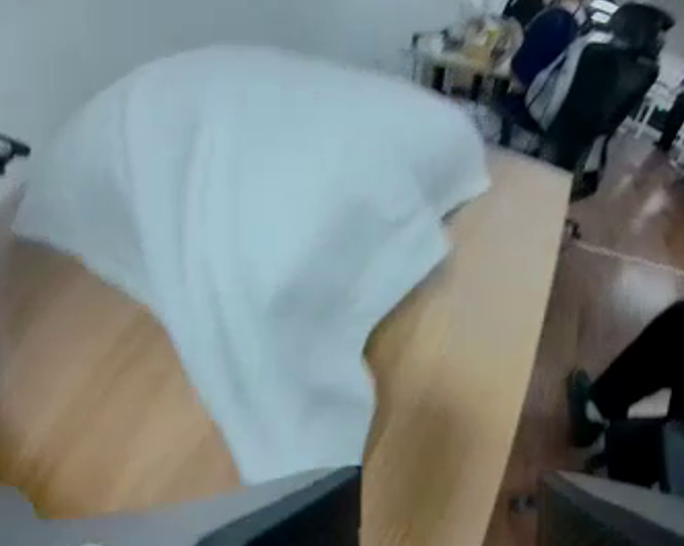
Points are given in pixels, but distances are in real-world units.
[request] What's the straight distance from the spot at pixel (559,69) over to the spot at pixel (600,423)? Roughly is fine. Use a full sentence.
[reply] The direct distance between the spot at pixel (559,69) and the spot at pixel (600,423) works out to 137 centimetres.
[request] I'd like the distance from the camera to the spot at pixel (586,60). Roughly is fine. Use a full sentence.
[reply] The spot at pixel (586,60) appears at a camera distance of 79 centimetres.
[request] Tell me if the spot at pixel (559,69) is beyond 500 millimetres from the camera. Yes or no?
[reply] Yes
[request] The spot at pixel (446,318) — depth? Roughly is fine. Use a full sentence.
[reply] The z-distance from the camera to the spot at pixel (446,318) is 28 centimetres.
